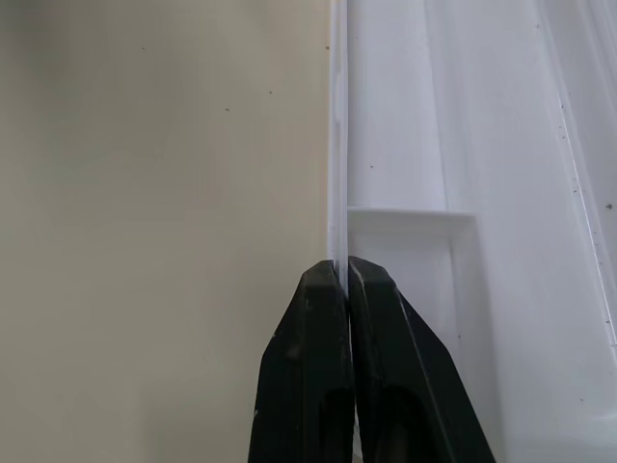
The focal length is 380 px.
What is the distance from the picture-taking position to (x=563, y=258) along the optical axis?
11.8 cm

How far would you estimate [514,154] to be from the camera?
0.130 m

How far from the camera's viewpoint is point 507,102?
137mm

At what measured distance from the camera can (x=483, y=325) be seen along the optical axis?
0.111 meters

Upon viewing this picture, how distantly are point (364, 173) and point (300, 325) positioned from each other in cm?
7.0

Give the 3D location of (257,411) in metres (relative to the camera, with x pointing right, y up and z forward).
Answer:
(-0.007, -0.027, 0.059)

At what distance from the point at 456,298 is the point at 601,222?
0.179 feet

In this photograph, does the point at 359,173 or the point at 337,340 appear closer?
the point at 337,340

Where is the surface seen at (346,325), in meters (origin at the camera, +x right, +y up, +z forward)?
(0.008, -0.017, 0.069)

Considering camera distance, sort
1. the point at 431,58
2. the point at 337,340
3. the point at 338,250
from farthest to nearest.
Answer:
the point at 431,58 → the point at 338,250 → the point at 337,340

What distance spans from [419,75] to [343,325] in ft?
0.361

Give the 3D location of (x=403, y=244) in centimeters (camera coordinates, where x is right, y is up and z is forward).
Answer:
(3.1, -0.4, 11.7)

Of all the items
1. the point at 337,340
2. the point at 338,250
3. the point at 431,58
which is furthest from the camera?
the point at 431,58

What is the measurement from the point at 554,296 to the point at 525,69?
3.35 inches

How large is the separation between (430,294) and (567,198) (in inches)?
2.29

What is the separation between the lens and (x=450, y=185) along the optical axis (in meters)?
0.126

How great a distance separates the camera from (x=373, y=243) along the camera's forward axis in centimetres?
11.5

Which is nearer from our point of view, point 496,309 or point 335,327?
point 335,327

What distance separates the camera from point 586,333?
11.1 cm

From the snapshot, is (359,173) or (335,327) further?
(359,173)

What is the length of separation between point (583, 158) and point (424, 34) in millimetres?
73

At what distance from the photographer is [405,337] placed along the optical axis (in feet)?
0.217

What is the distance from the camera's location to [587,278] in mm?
116
